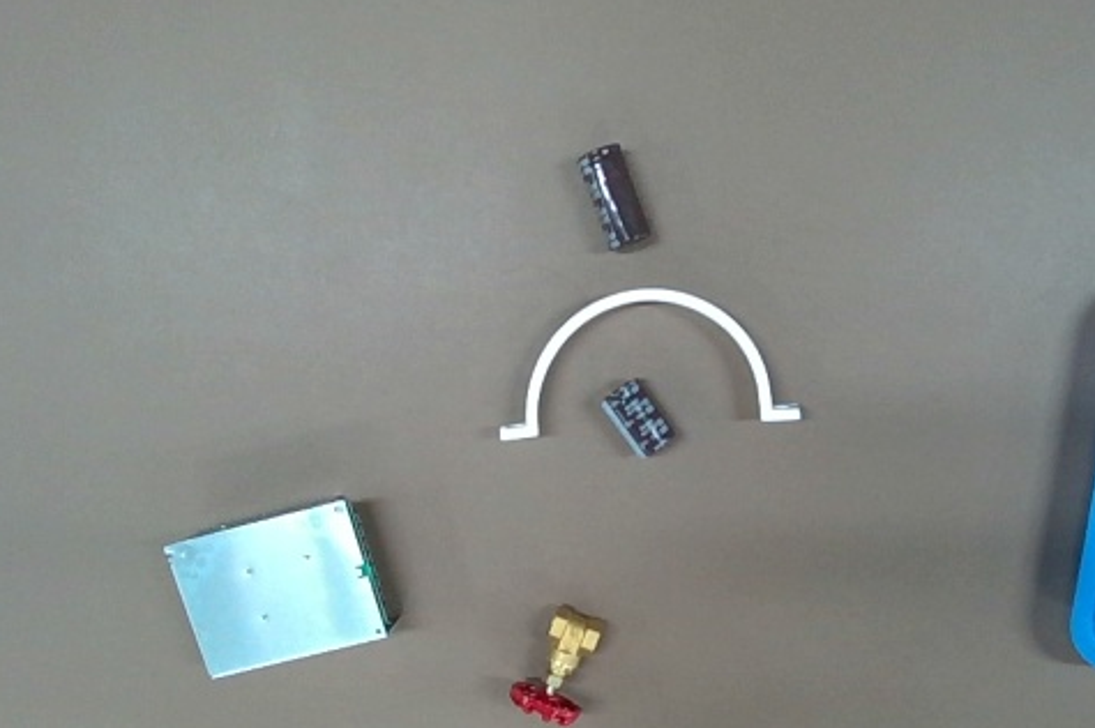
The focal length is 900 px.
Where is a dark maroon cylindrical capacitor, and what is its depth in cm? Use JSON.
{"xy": [607, 173], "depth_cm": 55.9}
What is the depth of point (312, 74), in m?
0.576
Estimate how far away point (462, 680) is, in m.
0.648
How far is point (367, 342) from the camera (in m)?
0.606
